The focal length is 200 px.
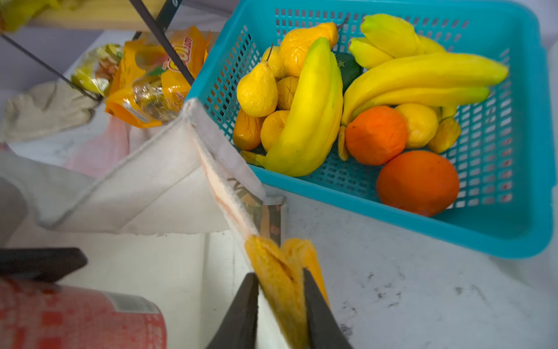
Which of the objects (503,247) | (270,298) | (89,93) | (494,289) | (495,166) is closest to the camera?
(270,298)

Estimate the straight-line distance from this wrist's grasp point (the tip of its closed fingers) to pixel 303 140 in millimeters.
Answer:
146

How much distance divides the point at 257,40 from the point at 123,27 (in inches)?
7.46

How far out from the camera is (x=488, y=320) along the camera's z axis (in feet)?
0.709

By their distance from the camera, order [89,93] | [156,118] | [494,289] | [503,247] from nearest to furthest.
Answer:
[503,247] < [494,289] < [156,118] < [89,93]

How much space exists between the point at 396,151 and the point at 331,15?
203 mm

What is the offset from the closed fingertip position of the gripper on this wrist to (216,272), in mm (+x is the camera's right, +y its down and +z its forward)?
(-82, 84, 180)

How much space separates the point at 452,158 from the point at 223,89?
12.12 inches

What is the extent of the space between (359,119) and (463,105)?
135 mm

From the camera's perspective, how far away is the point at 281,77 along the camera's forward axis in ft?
1.065

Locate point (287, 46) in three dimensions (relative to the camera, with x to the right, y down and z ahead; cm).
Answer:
(1.8, -16.6, 28.4)

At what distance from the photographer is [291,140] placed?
0.212 meters

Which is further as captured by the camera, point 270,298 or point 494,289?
point 494,289

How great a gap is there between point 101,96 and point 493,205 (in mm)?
633

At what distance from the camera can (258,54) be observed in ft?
1.110

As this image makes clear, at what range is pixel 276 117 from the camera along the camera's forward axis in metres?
0.269

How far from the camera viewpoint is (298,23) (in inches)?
12.08

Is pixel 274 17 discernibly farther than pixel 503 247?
Yes

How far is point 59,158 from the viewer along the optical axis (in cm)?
38.9

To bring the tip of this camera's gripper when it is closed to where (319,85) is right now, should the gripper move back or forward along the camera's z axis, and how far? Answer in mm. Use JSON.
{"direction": "forward", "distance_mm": 111}

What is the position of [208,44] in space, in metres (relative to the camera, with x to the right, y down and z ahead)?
(-0.118, -0.206, 0.347)

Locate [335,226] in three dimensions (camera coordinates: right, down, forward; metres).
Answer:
(0.083, 0.075, 0.271)

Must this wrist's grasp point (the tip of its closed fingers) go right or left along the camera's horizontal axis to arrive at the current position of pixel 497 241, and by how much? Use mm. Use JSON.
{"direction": "right", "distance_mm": 168}

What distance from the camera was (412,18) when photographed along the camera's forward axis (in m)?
0.250

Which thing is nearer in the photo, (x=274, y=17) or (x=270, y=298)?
(x=270, y=298)

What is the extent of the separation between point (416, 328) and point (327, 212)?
0.152 m

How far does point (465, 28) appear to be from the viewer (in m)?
0.241
